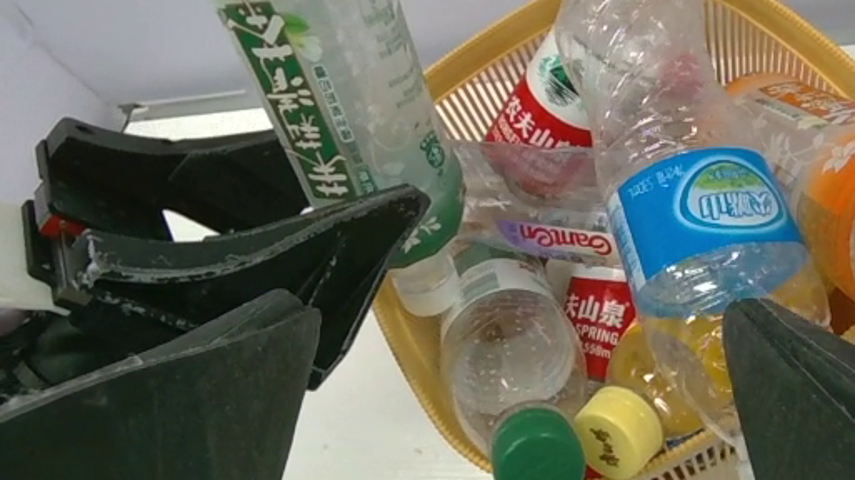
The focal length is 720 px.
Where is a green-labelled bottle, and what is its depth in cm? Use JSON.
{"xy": [300, 20], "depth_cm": 23.4}
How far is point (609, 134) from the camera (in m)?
0.287
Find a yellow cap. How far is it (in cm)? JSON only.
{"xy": [617, 432], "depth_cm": 25.8}
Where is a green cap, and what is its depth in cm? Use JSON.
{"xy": [537, 457], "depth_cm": 24.4}
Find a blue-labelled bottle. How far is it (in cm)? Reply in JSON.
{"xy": [702, 222], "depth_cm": 24.4}
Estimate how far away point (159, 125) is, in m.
0.923
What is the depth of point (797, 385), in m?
0.110
